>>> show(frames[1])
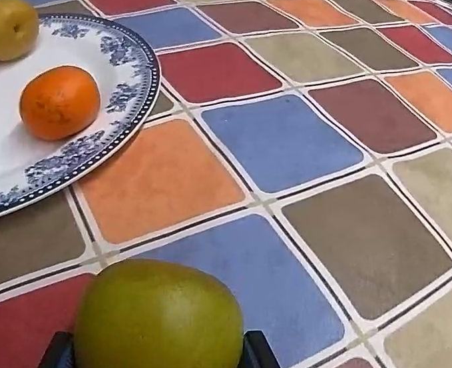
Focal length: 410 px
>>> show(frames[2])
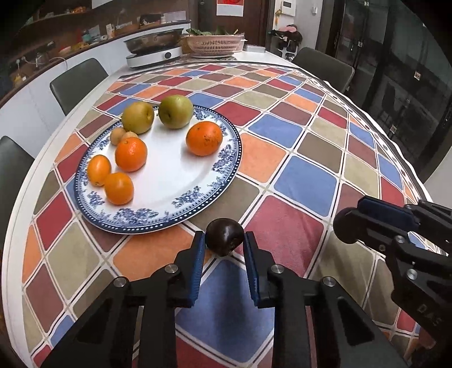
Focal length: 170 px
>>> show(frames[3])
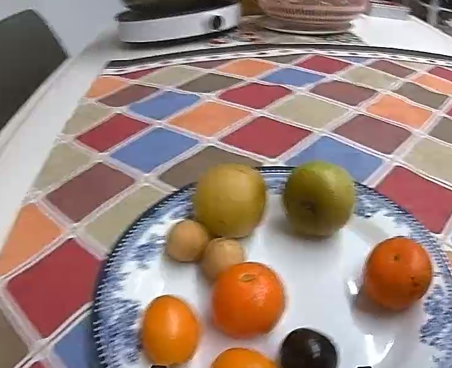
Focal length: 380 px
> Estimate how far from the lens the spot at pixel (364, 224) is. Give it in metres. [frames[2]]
0.088
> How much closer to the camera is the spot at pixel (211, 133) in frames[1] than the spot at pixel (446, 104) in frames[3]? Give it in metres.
0.217
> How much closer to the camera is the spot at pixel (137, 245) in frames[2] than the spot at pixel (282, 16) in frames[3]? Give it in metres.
0.540
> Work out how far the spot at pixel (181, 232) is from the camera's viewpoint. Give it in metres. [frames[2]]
0.147
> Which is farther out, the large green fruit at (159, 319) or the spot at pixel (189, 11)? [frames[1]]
spot at pixel (189, 11)
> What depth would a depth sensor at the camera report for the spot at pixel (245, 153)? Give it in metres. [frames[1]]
0.211
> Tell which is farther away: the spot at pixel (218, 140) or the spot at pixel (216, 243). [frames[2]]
spot at pixel (218, 140)
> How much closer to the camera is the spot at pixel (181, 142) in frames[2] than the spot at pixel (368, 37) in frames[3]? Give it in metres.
0.495
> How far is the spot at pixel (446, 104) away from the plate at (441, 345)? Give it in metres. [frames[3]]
0.378
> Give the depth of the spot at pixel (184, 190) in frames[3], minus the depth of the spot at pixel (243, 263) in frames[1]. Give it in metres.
0.119
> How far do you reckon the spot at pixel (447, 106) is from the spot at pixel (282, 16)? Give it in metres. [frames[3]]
0.372
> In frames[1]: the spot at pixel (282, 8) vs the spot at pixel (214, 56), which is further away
spot at pixel (282, 8)
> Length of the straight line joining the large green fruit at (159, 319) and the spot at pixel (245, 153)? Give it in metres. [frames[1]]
0.129
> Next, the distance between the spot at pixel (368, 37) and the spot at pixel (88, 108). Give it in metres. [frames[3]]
0.551
